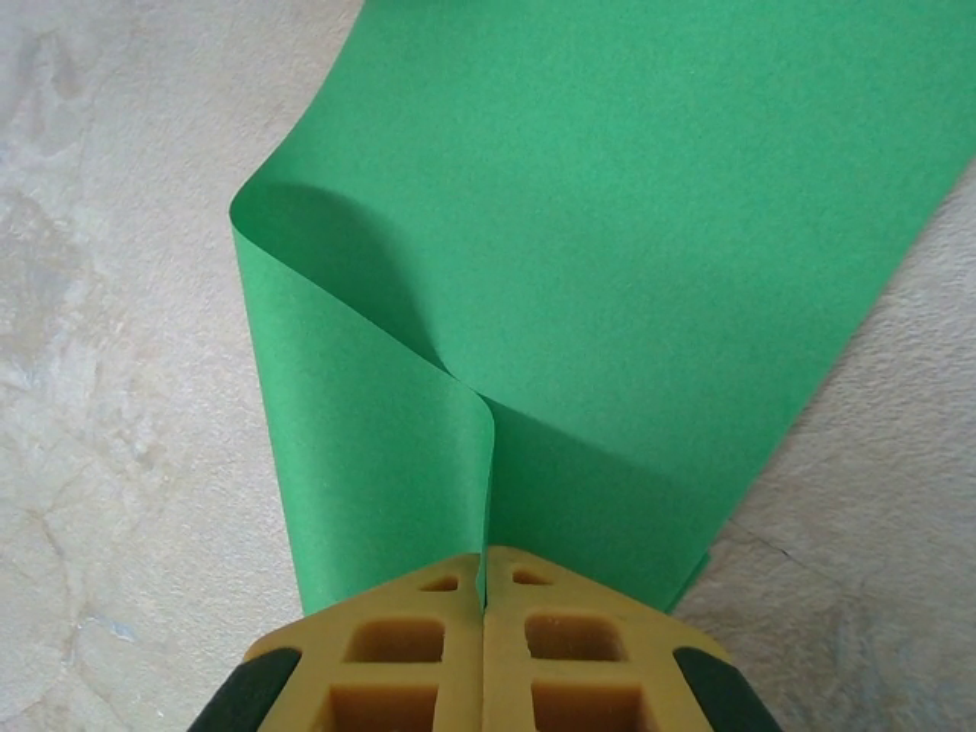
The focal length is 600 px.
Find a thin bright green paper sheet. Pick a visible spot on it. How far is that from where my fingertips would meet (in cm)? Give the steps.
Where the fingertips would meet: at (488, 579), depth ≈ 9.4 cm
Thin bright green paper sheet: at (568, 244), depth ≈ 8.9 cm
Forward = object depth - fingertip depth = 8.9 - 9.4 = -0.5 cm
Right of the fingertips ≈ 1.2 cm
Down from the fingertips ≈ -5.1 cm
Straight-line distance = sqrt(forward^2 + right^2 + down^2) = sqrt((-0.5)^2 + 1.2^2 + (-5.1)^2) = 5.3 cm
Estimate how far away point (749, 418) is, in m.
0.078
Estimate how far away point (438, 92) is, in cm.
9.9
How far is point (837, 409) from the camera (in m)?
0.076
